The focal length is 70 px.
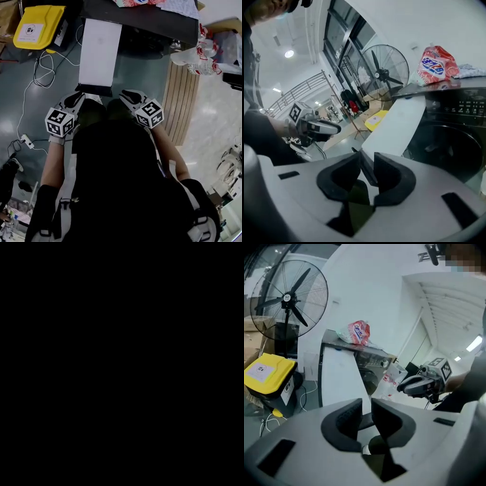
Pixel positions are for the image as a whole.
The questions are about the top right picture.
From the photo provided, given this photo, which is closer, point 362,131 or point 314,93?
point 362,131

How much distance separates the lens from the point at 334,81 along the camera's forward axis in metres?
3.481

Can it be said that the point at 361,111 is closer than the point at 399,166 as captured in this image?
No

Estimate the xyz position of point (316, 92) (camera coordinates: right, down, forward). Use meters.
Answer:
(-3.066, -1.761, 3.868)

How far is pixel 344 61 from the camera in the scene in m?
2.123

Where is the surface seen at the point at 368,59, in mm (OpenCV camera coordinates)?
(79, -1580, 1466)

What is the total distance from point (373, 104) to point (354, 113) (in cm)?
191.8

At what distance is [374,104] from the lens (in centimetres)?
162.3

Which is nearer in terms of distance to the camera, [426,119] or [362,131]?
[426,119]

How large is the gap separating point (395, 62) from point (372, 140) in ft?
2.968

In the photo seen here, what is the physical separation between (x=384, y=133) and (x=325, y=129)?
0.237 metres

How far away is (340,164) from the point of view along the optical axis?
2.60 inches

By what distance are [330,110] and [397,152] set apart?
478.7 centimetres

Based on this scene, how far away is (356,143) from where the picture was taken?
1708mm

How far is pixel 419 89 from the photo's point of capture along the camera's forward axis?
0.279 m

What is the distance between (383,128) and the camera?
33.4 cm

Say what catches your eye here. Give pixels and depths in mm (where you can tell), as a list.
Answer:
- drawer (398, 124): 294 mm
- detergent bag (436, 63)

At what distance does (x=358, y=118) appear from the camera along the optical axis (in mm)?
3014
